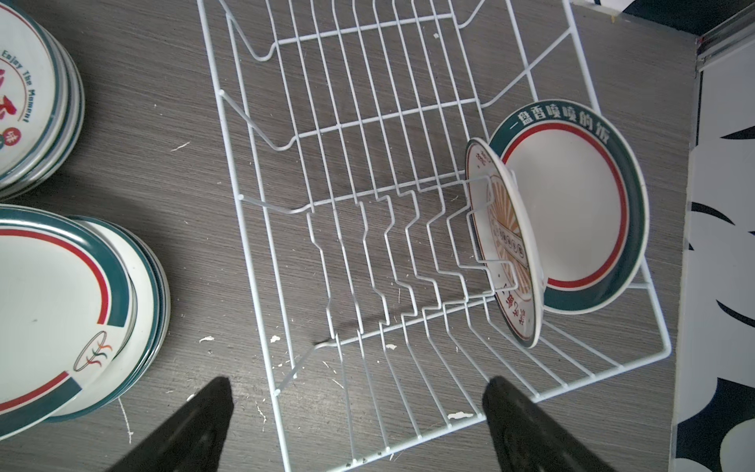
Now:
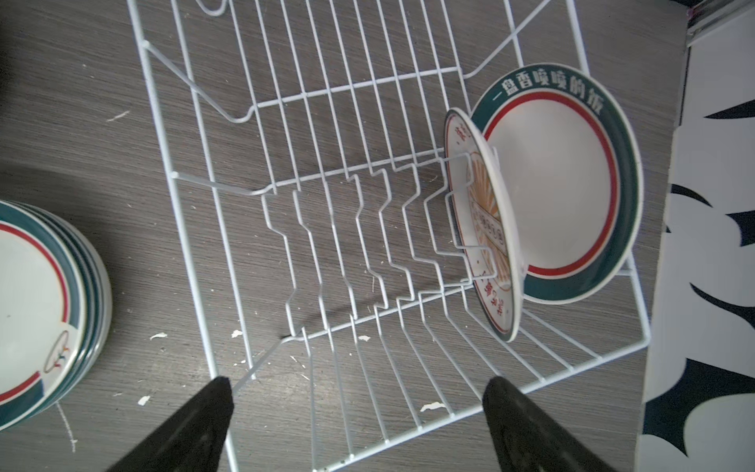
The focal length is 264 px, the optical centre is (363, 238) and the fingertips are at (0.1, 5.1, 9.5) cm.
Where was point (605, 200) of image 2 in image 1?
[616, 218]
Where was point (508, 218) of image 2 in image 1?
[528, 233]
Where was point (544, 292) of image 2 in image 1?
[563, 303]
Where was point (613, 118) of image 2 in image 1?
[618, 147]
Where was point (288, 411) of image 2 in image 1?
[320, 414]
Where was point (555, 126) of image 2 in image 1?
[568, 152]
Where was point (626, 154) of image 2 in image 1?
[632, 178]
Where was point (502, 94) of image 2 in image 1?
[518, 124]
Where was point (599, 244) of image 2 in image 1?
[613, 258]
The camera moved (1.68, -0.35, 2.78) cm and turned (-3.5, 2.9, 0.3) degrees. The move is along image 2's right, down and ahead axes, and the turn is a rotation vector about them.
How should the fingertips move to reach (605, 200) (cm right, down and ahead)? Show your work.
Match in image 1: (616, 218)
Lens distortion: small
Without the rotation = (616, 218) rotated by (3.5, -2.9, -0.3) degrees = (593, 202)
Disparity in x = 593 − 605 = -12 px
Pixels from centre = 593 − 363 = 230 px
Depth = (focal length × move right − pixels from centre × move ahead) ÷ disparity = (264 × 1.68 − 230 × 2.78) ÷ (-12) = (443.52 − 639.4) ÷ (-12) = -195.88 ÷ (-12) = 16.3 cm
Right of the camera = (x − centre x) × depth ÷ focal length = (605 − 363) × 16.3 ÷ 264 = 14.9 cm
Down from the camera = (y − centre y) × depth ÷ focal length = (200 − 238) × 16.3 ÷ 264 = -2.3 cm
From the fingertips = (right, down, depth) − fingertips = (14.9, -2.3, 16.3) − (0.1, 5.1, 9.5) = (14.8, -7.4, 6.8) cm
Between the fingers? no
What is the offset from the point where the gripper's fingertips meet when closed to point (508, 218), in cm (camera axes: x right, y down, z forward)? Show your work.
Match in image 1: (528, 233)
Lens distortion: small
Without the rotation = (528, 233) rotated by (3.5, -2.9, -0.3) degrees = (510, 216)
Disparity in x = 510 − 508 = 2 px, too small to triangulate
Estimated depth ≈ 15.1 cm
Right of the camera = (x − centre x) × depth ÷ focal length = (508 − 363) × 15.1 ÷ 264 = 8.3 cm
Down from the camera = (y − centre y) × depth ÷ focal length = (218 − 238) × 15.1 ÷ 264 = -1.1 cm
From the fingertips = (right, down, depth) − fingertips = (8.3, -1.1, 15.1) − (0.1, 5.1, 9.5) = (8.2, -6.2, 5.6) cm
Between the fingers? no
